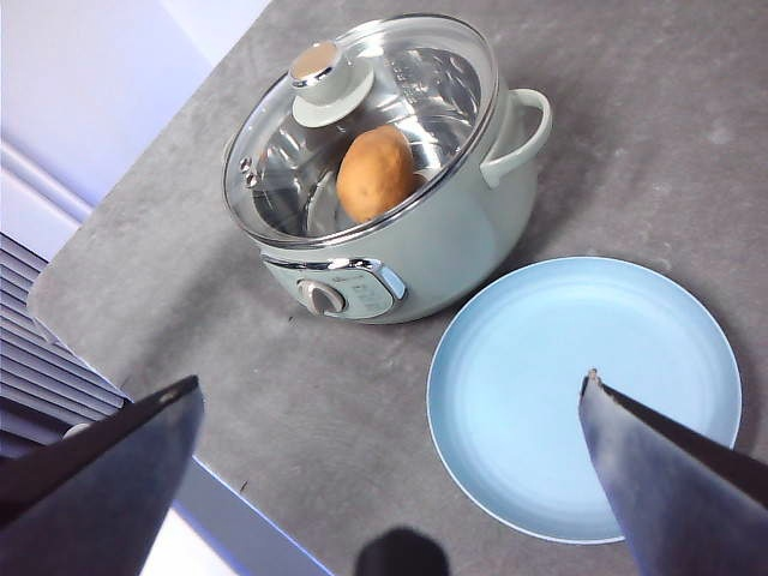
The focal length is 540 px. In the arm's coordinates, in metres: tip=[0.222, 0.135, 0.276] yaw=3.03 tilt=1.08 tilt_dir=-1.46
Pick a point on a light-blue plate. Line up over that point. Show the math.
Light-blue plate: at (513, 359)
Spot straight below the gripper: below the picture
Gap right in the picture ~ -0.002 m
Gap up in the picture ~ 0.149 m
Picture right, in the arm's axes = (cos(yaw), sin(yaw)) = (cos(3.03), sin(3.03)) = (-0.994, 0.111)
Picture up, in the arm's axes = (-sin(yaw), cos(yaw)) = (-0.111, -0.994)
Move = gap right * picture right + gap up * picture up = -0.002 * (-0.994, 0.111) + 0.149 * (-0.111, -0.994) = (-0.015, -0.148) m
Goal = tip + move = (0.222, 0.135) + (-0.015, -0.148) = (0.207, -0.013) m
Distance to move = sqrt((-0.015)**2 + (-0.148)**2) = 0.149 m
Lined up to begin with (within 0.02 m)? 0.149 >= 0.02, so no
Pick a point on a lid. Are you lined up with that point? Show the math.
Lid: at (417, 72)
Spot straight below the gripper: below the picture
Gap right in the picture ~ -0.032 m
Gap up in the picture ~ 0.366 m
Picture right, in the arm's axes = (cos(yaw), sin(yaw)) = (cos(3.03), sin(3.03)) = (-0.994, 0.111)
Picture up, in the arm's axes = (-sin(yaw), cos(yaw)) = (-0.111, -0.994)
Move = gap right * picture right + gap up * picture up = -0.032 * (-0.994, 0.111) + 0.366 * (-0.111, -0.994) = (-0.009, -0.367) m
Goal = tip + move = (0.222, 0.135) + (-0.009, -0.367) = (0.213, -0.232) m
Distance to move = sqrt((-0.009)**2 + (-0.367)**2) = 0.367 m
Lined up (within 0.02 m)? 0.367 >= 0.02, so no
